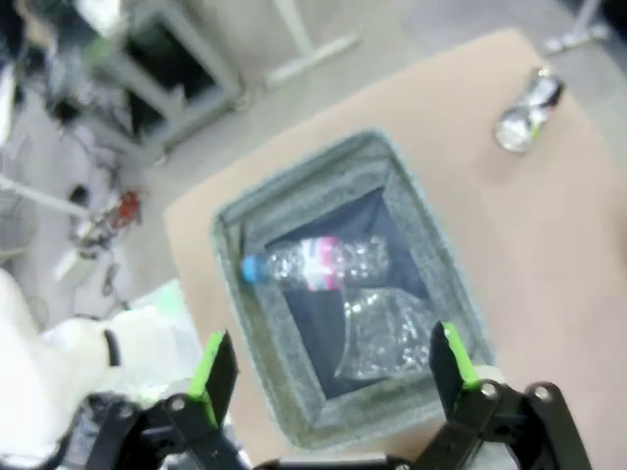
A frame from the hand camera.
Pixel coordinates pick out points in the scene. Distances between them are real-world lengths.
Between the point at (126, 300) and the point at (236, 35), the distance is 155 cm.
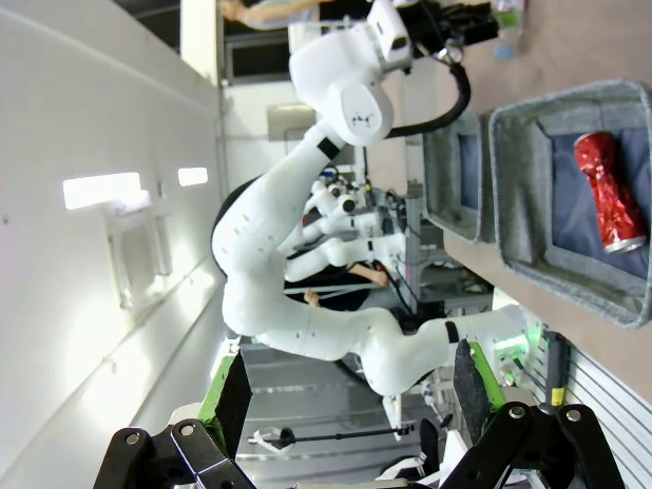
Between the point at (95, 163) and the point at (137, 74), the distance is 117 cm.
